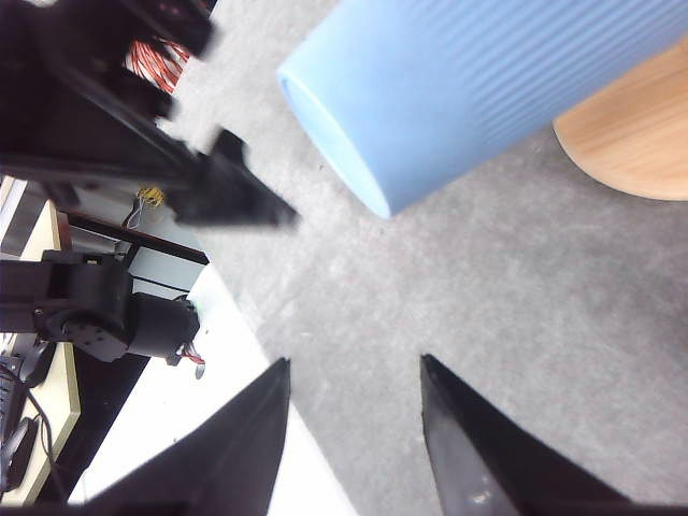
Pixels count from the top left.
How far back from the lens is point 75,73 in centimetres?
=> 18.6 centimetres
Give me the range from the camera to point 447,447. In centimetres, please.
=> 9.7 centimetres
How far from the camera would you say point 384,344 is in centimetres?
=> 31.6 centimetres
